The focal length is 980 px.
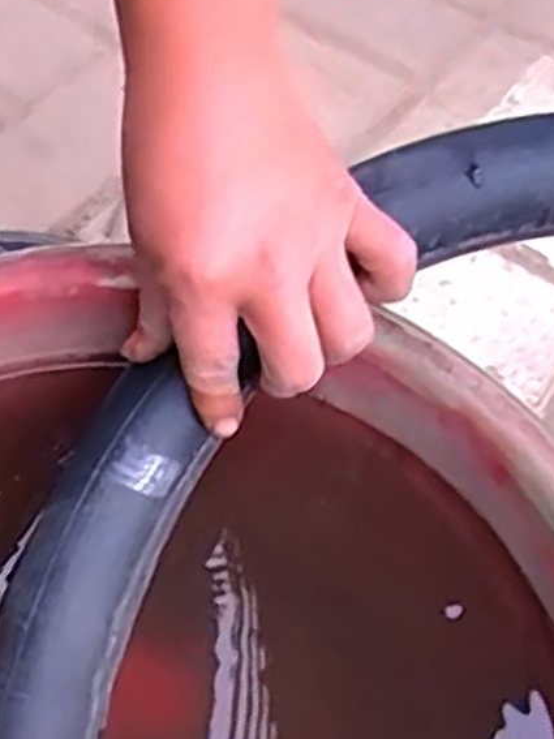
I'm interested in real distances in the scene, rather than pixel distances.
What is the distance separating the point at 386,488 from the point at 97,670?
0.14 meters

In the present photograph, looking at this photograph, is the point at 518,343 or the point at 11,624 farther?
the point at 518,343

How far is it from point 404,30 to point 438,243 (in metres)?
0.39

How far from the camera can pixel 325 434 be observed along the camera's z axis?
0.45 meters

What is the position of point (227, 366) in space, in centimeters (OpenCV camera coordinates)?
(-1.8, -0.1, 35.7)

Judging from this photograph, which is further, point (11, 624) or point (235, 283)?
point (11, 624)

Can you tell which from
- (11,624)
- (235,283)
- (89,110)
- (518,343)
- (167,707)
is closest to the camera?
(235,283)

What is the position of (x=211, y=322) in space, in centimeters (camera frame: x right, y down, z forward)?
(-2.3, -1.7, 34.0)

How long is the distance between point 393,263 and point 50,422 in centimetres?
18.3

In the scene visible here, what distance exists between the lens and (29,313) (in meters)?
0.42

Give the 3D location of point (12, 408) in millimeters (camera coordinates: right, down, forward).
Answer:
(-120, 18, 439)

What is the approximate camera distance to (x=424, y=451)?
42.1 centimetres

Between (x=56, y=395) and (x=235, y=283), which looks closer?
(x=235, y=283)

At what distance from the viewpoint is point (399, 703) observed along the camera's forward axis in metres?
0.44

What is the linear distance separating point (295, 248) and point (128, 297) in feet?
0.39

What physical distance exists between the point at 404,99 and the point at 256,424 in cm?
32.3

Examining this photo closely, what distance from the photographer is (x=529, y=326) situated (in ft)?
1.87

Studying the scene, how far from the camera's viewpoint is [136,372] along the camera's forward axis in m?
0.39

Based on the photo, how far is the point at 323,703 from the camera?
1.504ft

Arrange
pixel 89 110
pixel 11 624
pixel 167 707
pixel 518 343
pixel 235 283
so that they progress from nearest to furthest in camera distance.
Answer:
pixel 235 283, pixel 11 624, pixel 167 707, pixel 518 343, pixel 89 110

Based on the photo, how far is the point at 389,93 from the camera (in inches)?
27.06

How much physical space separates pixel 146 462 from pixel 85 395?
0.08 metres

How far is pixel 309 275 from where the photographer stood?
13.34 inches
